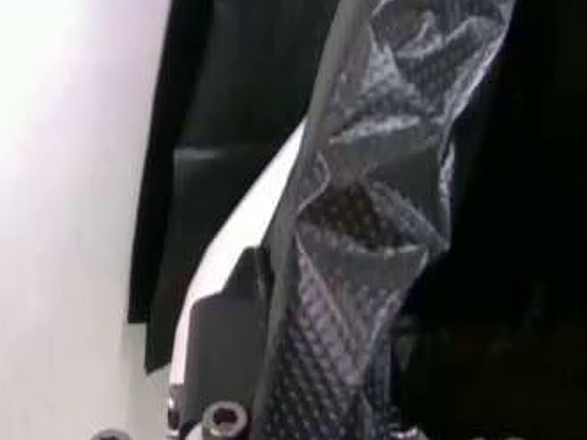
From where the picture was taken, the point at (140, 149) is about 370 millimeters away.
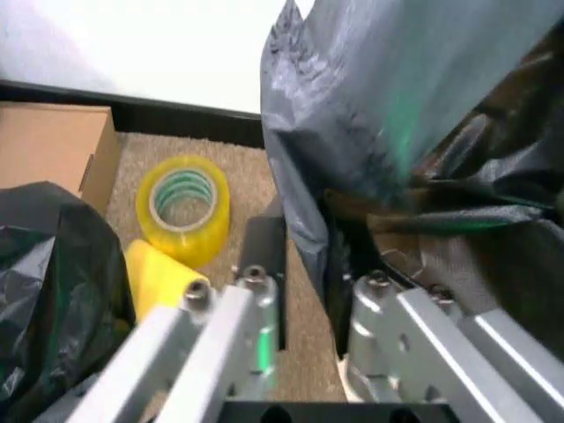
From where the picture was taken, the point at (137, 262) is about 346 millimeters away.
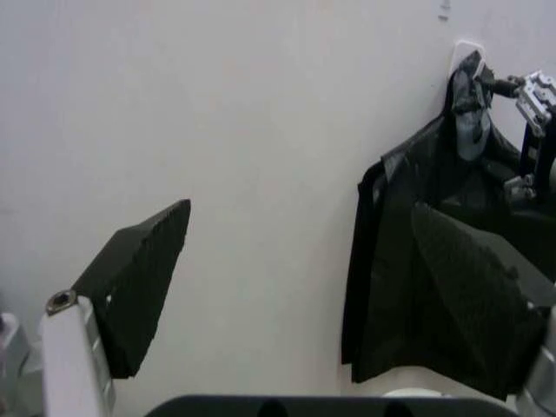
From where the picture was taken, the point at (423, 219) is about 113 millimeters away.
